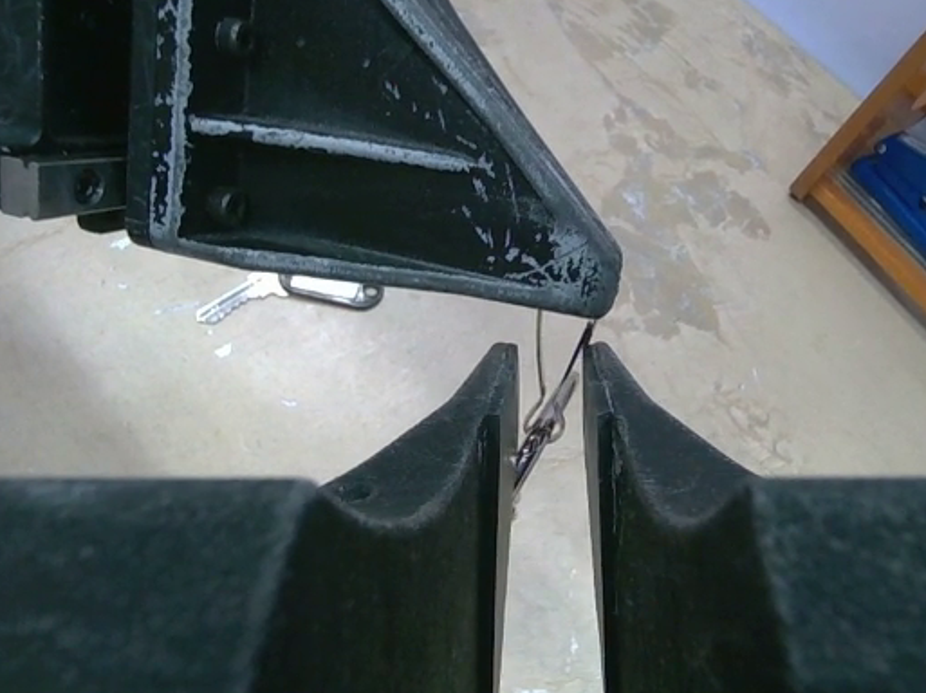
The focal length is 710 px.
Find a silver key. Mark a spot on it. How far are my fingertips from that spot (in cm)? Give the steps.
Where the fingertips would meet: pixel (549, 357), depth ~ 15.0 cm
Silver key: pixel (251, 289), depth ~ 32.4 cm
Forward = object depth - fingertip depth = 32.4 - 15.0 = 17.4 cm
Right of the fingertips ~ -13.8 cm
Down from the fingertips ~ -1.2 cm
Total distance = sqrt(forward**2 + right**2 + down**2) = sqrt(17.4**2 + (-13.8)**2 + (-1.2)**2) = 22.2 cm
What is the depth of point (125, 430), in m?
0.28
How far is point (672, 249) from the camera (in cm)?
40.9
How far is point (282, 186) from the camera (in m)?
0.13
